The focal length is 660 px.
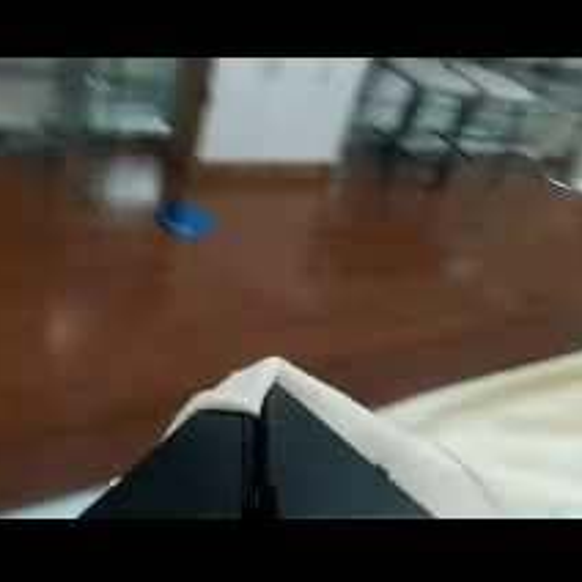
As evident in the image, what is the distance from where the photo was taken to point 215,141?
66.13 inches

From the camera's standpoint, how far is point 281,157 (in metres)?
1.855

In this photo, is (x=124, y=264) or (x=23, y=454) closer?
(x=23, y=454)

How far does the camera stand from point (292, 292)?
1.314 metres

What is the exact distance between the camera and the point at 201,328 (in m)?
1.137

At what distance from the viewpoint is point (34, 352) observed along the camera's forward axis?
972 mm

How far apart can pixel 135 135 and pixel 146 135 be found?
33 millimetres

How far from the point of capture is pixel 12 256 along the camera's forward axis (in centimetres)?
114.3

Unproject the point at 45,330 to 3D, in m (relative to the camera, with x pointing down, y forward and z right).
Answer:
(0.062, 1.017, -0.384)

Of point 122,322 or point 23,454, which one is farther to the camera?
point 122,322

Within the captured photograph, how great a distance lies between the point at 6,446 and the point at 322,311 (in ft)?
2.122

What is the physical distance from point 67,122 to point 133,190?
0.821ft

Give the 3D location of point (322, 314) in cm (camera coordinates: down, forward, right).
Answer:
(4.5, 128.0, 6.1)

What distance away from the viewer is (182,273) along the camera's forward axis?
125.5 cm

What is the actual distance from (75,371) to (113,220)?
0.452 meters

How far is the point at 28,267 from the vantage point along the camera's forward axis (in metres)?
1.131

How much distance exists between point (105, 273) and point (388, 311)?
0.568 metres

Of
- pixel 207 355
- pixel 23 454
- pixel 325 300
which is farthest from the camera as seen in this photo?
pixel 325 300

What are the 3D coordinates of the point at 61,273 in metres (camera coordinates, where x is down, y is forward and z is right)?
(-0.032, 1.147, -0.403)

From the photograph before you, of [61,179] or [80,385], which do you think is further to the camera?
[61,179]

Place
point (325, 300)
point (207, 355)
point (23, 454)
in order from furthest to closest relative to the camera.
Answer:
1. point (325, 300)
2. point (207, 355)
3. point (23, 454)

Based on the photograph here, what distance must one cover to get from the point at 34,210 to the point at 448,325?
2.852ft

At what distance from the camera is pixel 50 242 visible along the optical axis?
120.9 cm
